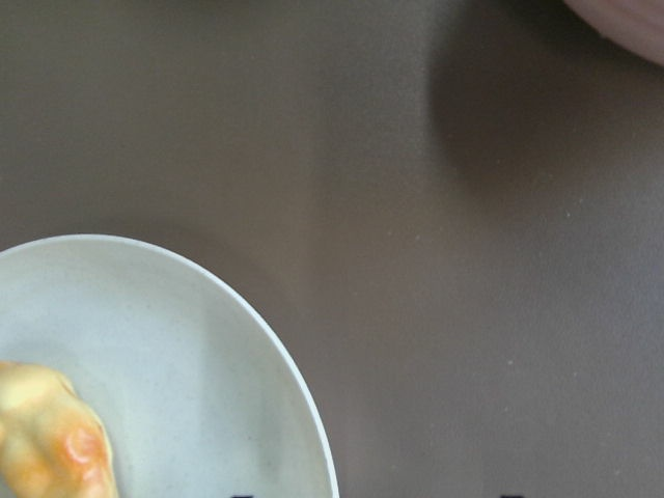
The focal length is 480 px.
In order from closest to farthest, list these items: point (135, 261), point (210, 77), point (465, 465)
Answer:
1. point (465, 465)
2. point (135, 261)
3. point (210, 77)

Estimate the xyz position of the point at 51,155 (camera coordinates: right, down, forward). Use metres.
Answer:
(-0.132, -0.043, 0.225)

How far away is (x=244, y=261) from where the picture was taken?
199mm

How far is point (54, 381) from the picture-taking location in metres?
0.191

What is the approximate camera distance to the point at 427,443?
17.4 centimetres

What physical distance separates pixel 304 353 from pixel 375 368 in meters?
0.028

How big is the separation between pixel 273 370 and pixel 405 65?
0.439 ft

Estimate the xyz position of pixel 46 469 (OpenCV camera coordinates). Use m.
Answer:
(-0.105, 0.082, 0.175)

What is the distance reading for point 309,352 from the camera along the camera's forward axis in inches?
7.39

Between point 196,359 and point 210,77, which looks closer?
point 196,359

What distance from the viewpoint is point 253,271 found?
0.647 feet

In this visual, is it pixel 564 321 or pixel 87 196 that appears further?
pixel 87 196

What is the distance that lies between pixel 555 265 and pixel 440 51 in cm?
9.7

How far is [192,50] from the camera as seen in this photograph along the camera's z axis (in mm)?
219

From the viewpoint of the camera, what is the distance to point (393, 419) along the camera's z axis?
0.178 meters

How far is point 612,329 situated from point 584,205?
45mm

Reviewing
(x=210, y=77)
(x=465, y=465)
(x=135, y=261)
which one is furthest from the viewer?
(x=210, y=77)

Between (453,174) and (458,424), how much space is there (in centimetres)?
9.4

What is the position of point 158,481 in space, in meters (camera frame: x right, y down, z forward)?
(-0.070, 0.093, 0.190)

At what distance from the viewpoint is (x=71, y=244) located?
0.633 ft

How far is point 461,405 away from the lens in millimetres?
174

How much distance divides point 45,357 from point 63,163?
0.289 ft

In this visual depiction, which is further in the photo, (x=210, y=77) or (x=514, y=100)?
(x=210, y=77)
